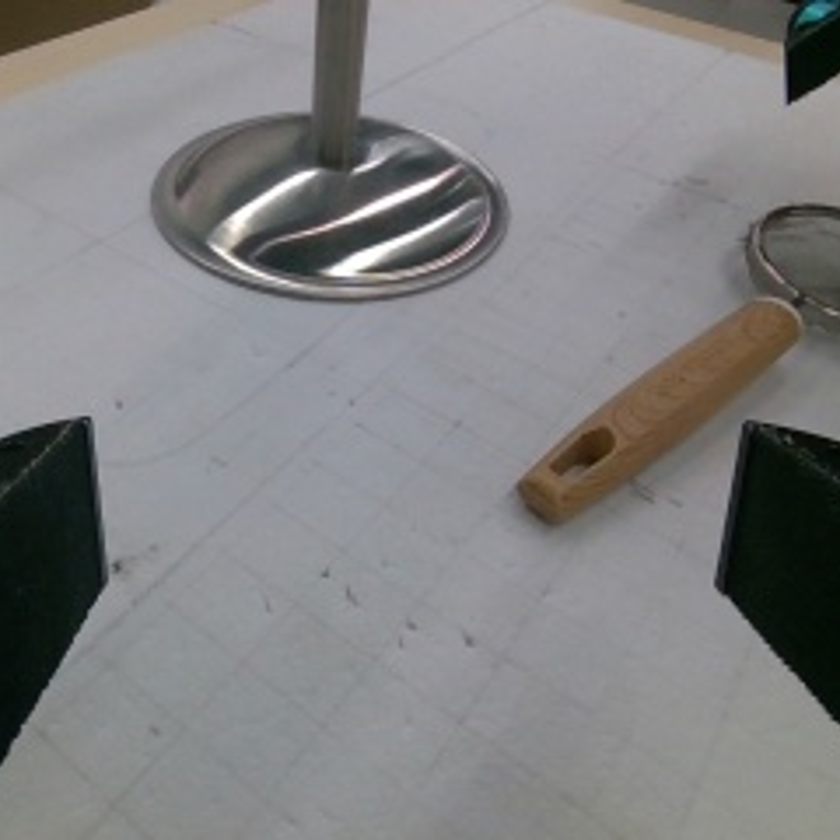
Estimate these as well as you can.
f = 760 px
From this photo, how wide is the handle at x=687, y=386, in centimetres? 2.1cm
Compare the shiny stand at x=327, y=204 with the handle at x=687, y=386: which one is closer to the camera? The handle
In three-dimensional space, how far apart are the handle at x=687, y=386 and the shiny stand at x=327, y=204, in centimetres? 15.8cm
